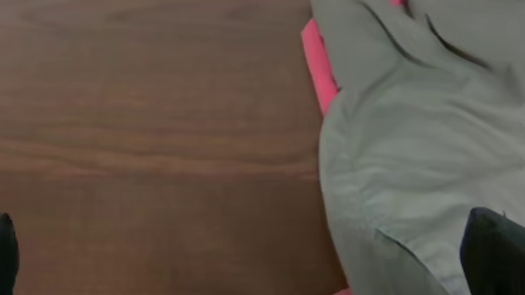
So is the khaki garment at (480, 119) left of the fingers, or right of them?
right
How far ahead of the fingertips is the khaki garment, measured along the gripper's pointing direction?
221mm
